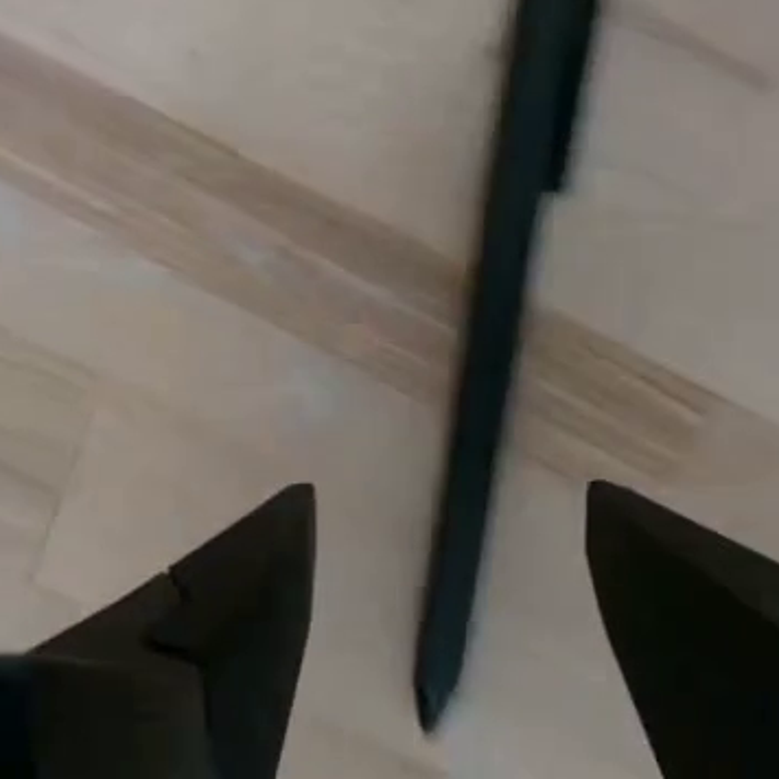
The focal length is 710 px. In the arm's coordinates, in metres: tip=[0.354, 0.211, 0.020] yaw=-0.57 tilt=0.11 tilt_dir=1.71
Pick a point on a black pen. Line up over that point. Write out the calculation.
Black pen: at (493, 344)
Going straight down, the gripper lands at: (449, 477)
Gap right in the picture ≈ 0.007 m
Gap up in the picture ≈ 0.023 m
Picture right, in the arm's axes = (cos(yaw), sin(yaw)) = (cos(-0.57), sin(-0.57)) = (0.842, -0.540)
Picture up, in the arm's axes = (-sin(yaw), cos(yaw)) = (0.540, 0.842)
Move = gap right * picture right + gap up * picture up = 0.007 * (0.842, -0.540) + 0.023 * (0.540, 0.842) = (0.018, 0.016) m
Goal = tip + move = (0.354, 0.211) + (0.018, 0.016) = (0.372, 0.227) m
Length of the move = sqrt(0.018^2 + 0.016^2) = 0.024 m
Lined up to begin with (within 0.02 m)? 0.024 >= 0.02, so no
